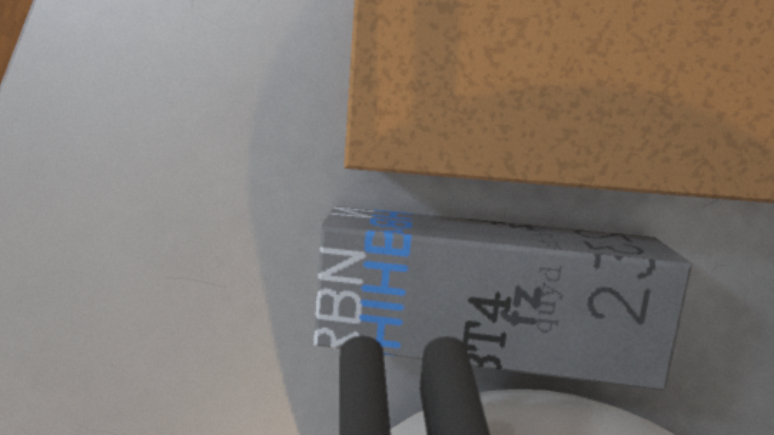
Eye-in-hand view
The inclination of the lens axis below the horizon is 76°.
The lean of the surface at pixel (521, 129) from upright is 90°.
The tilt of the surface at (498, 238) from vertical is 1°.
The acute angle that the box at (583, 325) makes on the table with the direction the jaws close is 4°.
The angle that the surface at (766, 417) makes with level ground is 0°.
